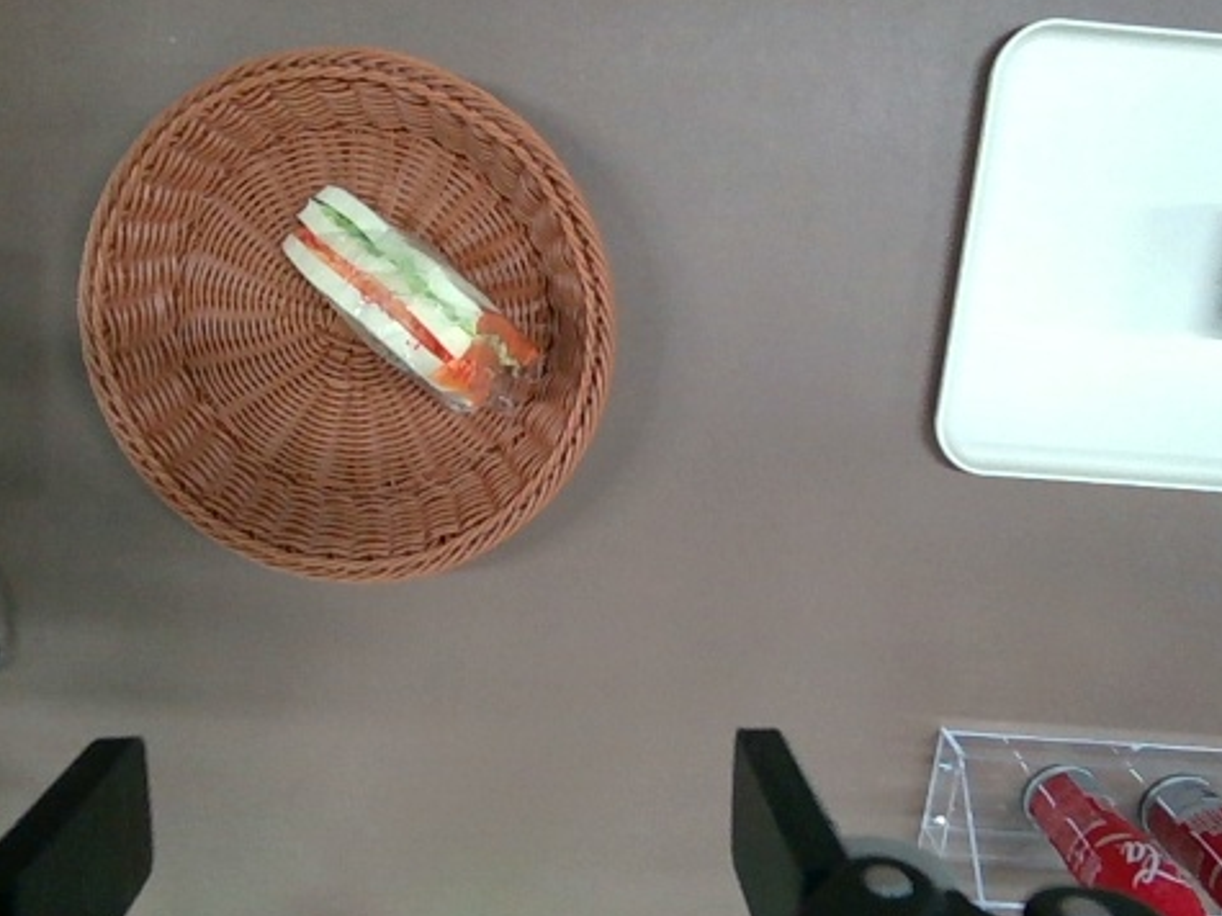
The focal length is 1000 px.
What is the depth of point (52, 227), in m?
0.587
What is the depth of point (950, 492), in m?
0.626
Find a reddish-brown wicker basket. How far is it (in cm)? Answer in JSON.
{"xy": [245, 397], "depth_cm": 59.5}
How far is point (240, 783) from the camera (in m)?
0.672
